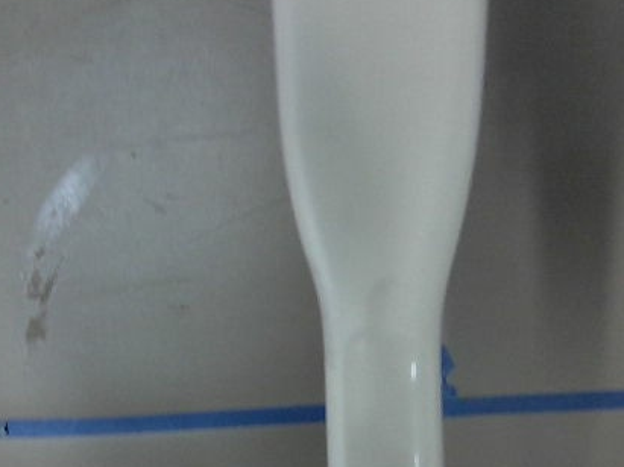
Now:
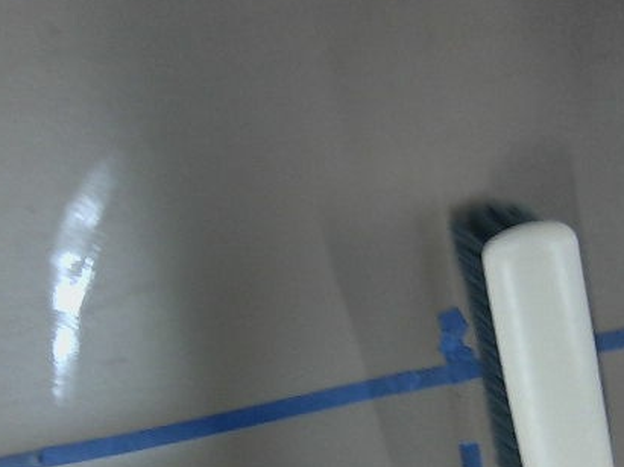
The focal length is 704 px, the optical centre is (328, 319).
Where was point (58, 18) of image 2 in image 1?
out of view
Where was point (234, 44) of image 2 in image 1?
out of view
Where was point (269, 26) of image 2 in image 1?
out of view
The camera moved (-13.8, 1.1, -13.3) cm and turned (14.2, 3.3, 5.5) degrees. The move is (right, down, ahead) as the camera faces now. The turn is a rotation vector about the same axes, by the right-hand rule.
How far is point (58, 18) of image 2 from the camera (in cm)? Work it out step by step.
Match in image 1: out of view, so can't triangulate
Depth by eye ≈ 30.3 cm
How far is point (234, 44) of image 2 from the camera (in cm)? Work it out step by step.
Match in image 1: out of view, so can't triangulate
Depth by eye ≈ 30.7 cm
